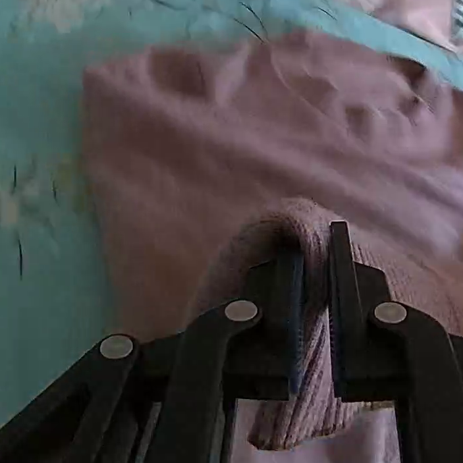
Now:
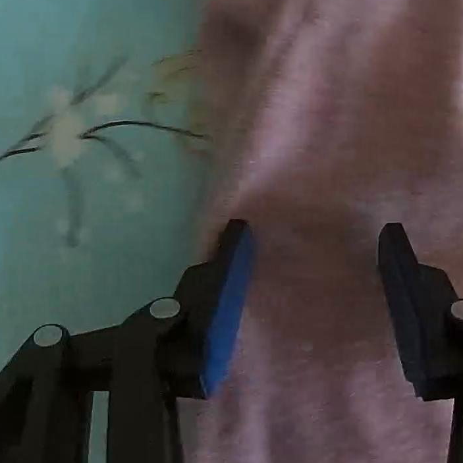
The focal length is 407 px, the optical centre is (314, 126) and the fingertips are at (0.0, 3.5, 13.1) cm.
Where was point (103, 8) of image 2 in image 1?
[22, 135]
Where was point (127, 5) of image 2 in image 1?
[36, 131]
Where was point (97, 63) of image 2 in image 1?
[23, 167]
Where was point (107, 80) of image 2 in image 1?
[30, 179]
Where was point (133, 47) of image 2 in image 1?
[44, 158]
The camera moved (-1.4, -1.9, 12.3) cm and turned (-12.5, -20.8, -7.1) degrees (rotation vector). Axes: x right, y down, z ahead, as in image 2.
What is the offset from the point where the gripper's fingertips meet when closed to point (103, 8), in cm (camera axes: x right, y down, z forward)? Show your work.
Same point in image 1: (22, 135)
Lens distortion: too large to triangulate
Depth ≈ 14.5 cm
Right of the camera ≈ -8.6 cm
Down from the camera ≈ -4.8 cm
From the fingertips = (right, down, depth) - fingertips = (-8.6, -4.8, 14.5) - (0.0, 3.5, 13.1) = (-8.6, -8.3, 1.4) cm
Between the fingers? no
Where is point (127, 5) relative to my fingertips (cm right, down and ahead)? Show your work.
Same point in image 1: (36, 131)
Lens distortion: too large to triangulate
Depth ≈ 14.9 cm
Right of the camera ≈ -7.7 cm
Down from the camera ≈ -4.9 cm
From the fingertips = (right, down, depth) - fingertips = (-7.7, -4.9, 14.9) - (0.0, 3.5, 13.1) = (-7.7, -8.4, 1.8) cm
Between the fingers? no
